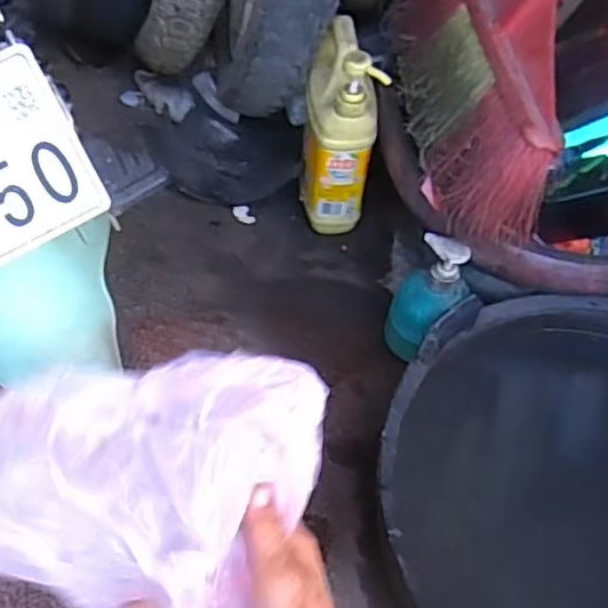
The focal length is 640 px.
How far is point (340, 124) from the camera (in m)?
0.730
